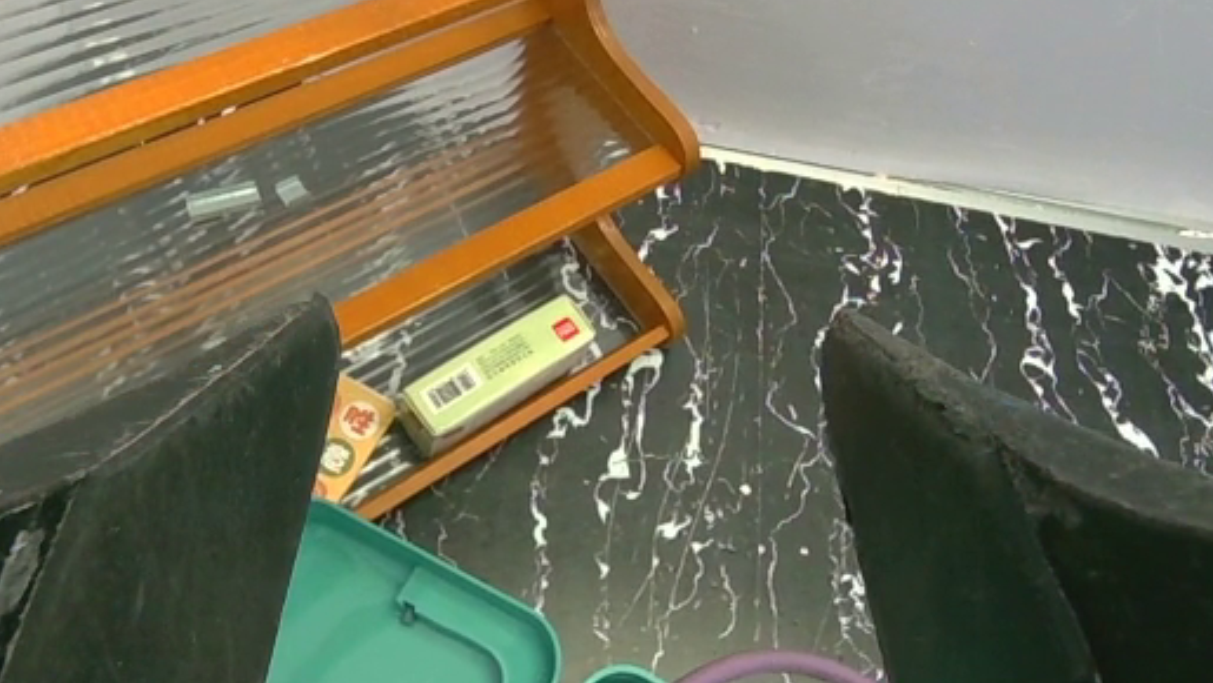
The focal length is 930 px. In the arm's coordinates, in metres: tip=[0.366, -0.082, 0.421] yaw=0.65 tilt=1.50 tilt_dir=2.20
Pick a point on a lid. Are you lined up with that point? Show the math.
Lid: pixel (411, 667)
Where the gripper would land if lowered vertically: (450, 676)
Error right in the image ~ -0.018 m
Error up in the image ~ 0.005 m
Image right, in the arm's axes = (cos(yaw), sin(yaw)) = (cos(0.65), sin(0.65)) = (0.796, 0.605)
Image up, in the arm's axes = (-sin(yaw), cos(yaw)) = (-0.605, 0.796)
Move = error right * image right + error up * image up = -0.018 * (0.796, 0.605) + 0.005 * (-0.605, 0.796) = (-0.017, -0.007) m
Target = tip + move = (0.366, -0.082) + (-0.017, -0.007) = (0.349, -0.089) m
Distance to move = sqrt((-0.017)**2 + (-0.007)**2) = 0.018 m
Lined up (within 0.02 m)? 0.018 < 0.02, so yes
